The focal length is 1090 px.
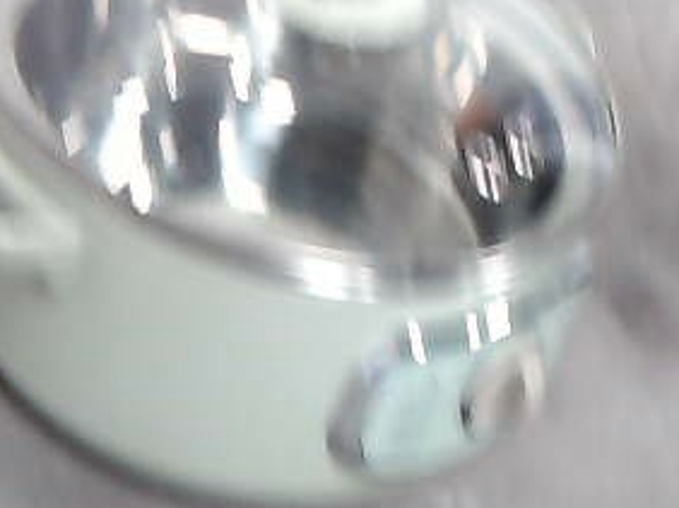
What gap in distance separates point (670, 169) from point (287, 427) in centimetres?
38.9

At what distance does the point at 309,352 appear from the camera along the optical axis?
1.126 ft

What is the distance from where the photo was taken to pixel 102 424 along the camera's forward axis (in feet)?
1.268

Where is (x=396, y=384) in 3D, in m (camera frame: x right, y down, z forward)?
(0.019, 0.043, 0.359)

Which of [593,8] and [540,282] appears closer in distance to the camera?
[540,282]

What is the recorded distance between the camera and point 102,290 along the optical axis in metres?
0.347

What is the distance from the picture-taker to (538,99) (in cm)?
44.7

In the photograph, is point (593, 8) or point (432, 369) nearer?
point (432, 369)

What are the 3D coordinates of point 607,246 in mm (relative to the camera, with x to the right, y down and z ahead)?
(149, -5, 600)

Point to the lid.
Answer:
(287, 71)

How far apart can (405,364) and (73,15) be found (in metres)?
0.182

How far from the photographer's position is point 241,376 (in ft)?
1.154

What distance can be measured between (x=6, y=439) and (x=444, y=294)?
0.186 m

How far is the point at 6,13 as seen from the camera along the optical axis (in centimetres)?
38.3

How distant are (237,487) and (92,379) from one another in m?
0.064

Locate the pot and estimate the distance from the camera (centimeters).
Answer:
(254,263), 32.3 centimeters

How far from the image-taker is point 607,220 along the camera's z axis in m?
0.617

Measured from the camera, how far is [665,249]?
0.612 metres
